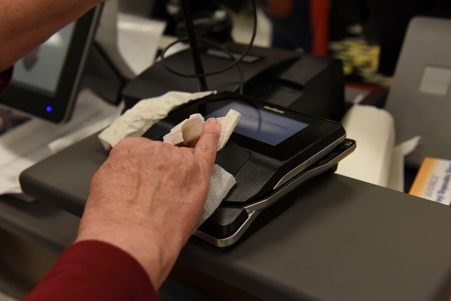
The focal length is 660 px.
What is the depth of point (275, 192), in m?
0.559
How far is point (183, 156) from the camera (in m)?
0.541
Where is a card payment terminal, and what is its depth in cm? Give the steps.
Pixel: (260, 157)
Opposite edges: (146, 137), (341, 126)
Apparent size = √((341 - 146)² + (137 - 126)²) = 195 px
Real size ≈ 17.5 cm
Depth = focal length × real size / apparent size = 660 × 17.5 / 195 = 59.2 cm
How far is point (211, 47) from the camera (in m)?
0.858
